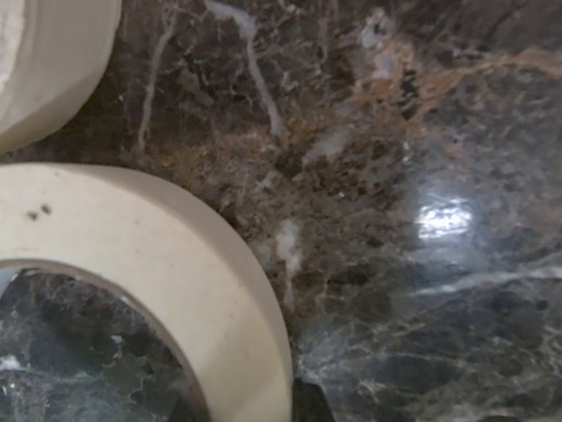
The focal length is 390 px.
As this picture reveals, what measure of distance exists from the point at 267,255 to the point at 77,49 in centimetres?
7.4

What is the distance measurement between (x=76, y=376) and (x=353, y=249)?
4.61 inches

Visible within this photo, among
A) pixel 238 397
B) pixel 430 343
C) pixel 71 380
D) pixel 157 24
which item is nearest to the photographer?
pixel 238 397

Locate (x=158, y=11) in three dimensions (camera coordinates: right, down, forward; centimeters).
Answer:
(-3.4, -5.1, 10.1)

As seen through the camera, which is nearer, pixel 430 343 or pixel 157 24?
pixel 157 24

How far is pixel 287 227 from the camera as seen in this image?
0.118 m

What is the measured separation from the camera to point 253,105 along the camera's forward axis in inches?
4.21

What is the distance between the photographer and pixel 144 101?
0.362ft

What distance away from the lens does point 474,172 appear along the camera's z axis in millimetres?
106

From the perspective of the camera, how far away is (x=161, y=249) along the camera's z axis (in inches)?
3.16

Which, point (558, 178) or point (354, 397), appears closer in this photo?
point (558, 178)

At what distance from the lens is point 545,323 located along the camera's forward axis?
0.388 ft

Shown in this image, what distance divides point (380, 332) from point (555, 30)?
0.286 ft

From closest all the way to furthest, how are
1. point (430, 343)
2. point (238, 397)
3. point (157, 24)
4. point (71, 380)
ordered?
point (238, 397), point (157, 24), point (430, 343), point (71, 380)

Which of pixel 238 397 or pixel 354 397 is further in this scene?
pixel 354 397

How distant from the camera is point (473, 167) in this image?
10.6cm

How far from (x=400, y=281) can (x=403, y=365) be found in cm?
2.7

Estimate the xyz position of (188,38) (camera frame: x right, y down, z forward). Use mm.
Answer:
(-26, -44, 103)

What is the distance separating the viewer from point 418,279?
4.67 inches

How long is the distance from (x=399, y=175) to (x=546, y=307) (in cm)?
5.4

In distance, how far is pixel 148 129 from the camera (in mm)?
113

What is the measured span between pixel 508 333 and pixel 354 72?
0.083 m

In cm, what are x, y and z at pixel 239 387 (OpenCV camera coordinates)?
(-0.9, 3.4, 8.2)
